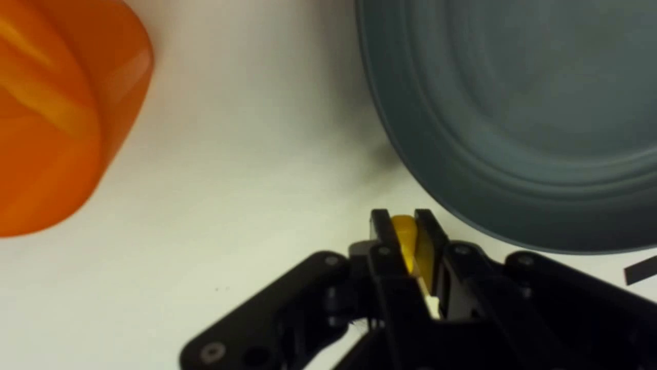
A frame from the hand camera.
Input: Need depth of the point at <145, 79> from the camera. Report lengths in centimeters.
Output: 15.4 cm.
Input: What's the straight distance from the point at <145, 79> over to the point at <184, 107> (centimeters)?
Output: 2.2 cm.
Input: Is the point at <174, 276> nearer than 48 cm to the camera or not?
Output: Yes.
